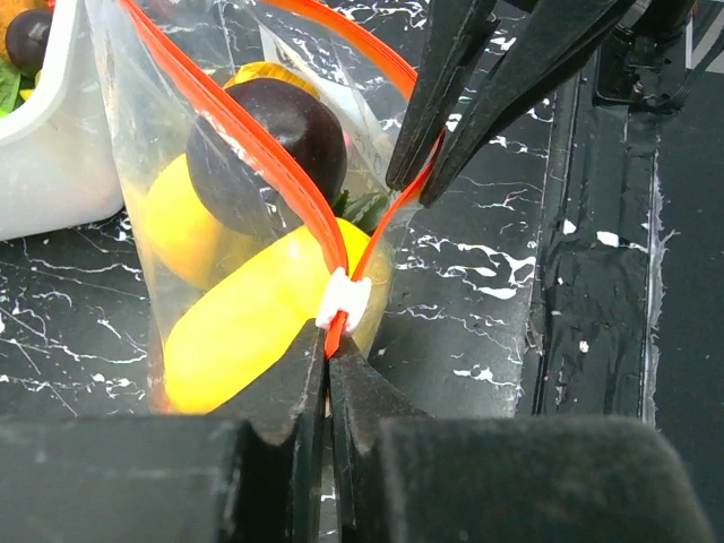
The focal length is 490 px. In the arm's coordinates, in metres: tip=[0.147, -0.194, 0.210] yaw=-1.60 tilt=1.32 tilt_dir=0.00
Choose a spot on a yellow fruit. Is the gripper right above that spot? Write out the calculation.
Yellow fruit: at (231, 338)
Spot straight below the gripper: (327, 337)
Offset right in the image ≈ -0.037 m
Offset up in the image ≈ 0.009 m
Image right, in the arm's axes = (cos(yaw), sin(yaw)) = (cos(-1.60), sin(-1.60)) = (-0.029, -1.000)
Image up, in the arm's axes = (-sin(yaw), cos(yaw)) = (1.000, -0.029)
Move = offset right · image right + offset up · image up = -0.037 · (-0.029, -1.000) + 0.009 · (1.000, -0.029) = (0.010, 0.037) m
New position = tip + move = (0.147, -0.194) + (0.010, 0.037) = (0.157, -0.157) m
Length of the move = √(0.010² + 0.037²) = 0.038 m
Lined up (within 0.02 m)? 0.038 ≥ 0.02, so no
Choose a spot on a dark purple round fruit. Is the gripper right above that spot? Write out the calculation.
Dark purple round fruit: at (27, 31)
Spot straight below the gripper: (327, 337)
Offset right in the image ≈ -0.271 m
Offset up in the image ≈ 0.314 m
Image right, in the arm's axes = (cos(yaw), sin(yaw)) = (cos(-1.60), sin(-1.60)) = (-0.029, -1.000)
Image up, in the arm's axes = (-sin(yaw), cos(yaw)) = (1.000, -0.029)
Move = offset right · image right + offset up · image up = -0.271 · (-0.029, -1.000) + 0.314 · (1.000, -0.029) = (0.322, 0.262) m
New position = tip + move = (0.147, -0.194) + (0.322, 0.262) = (0.469, 0.068) m
Length of the move = √(0.322² + 0.262²) = 0.415 m
Lined up (within 0.02 m)? 0.415 ≥ 0.02, so no
